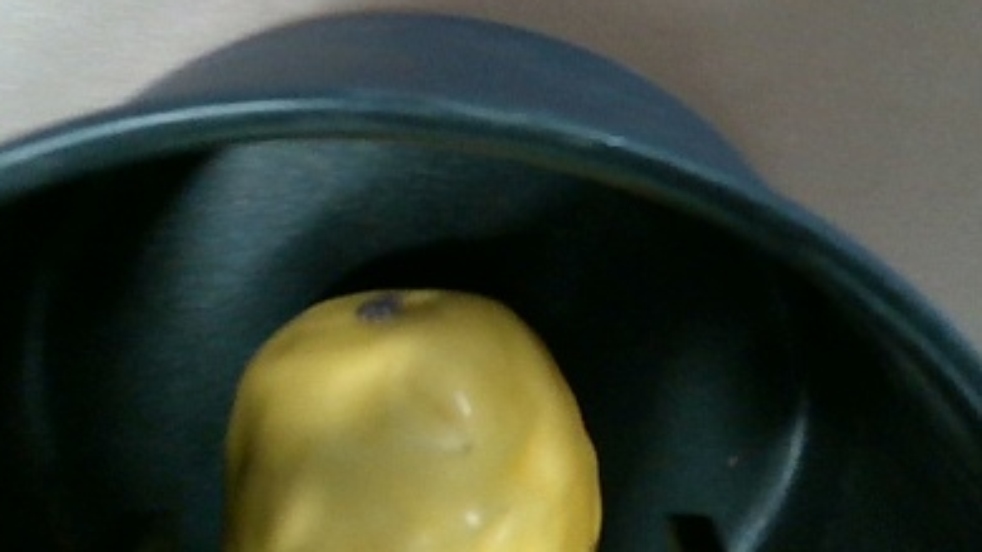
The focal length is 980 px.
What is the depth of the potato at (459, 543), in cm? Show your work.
Actual size ≈ 5.8 cm
Edge pixels: (224, 532), (596, 550)
Size in pixels = √((596 − 224)² + (550 − 532)²) = 372 px
Depth = focal length × actual size / size in pixels = 980 × 5.8 / 372 = 15.3 cm
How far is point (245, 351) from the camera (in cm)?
18.6
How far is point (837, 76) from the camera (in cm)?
16.8
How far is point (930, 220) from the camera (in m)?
0.177
